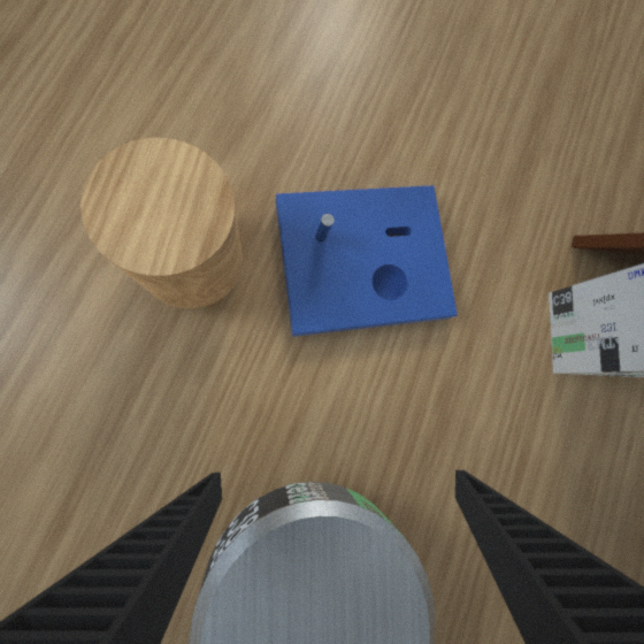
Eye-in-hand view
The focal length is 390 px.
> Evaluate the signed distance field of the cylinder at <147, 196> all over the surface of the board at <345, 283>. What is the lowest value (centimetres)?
1.8 cm
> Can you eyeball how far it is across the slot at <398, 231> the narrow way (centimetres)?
0.5 cm
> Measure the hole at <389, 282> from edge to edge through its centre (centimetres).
1.7 cm
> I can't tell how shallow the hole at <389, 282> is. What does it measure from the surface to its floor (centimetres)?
0.8 cm
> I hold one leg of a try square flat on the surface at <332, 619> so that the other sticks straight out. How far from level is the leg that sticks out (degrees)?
90 deg
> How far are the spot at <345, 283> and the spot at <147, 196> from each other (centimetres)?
8.7 cm
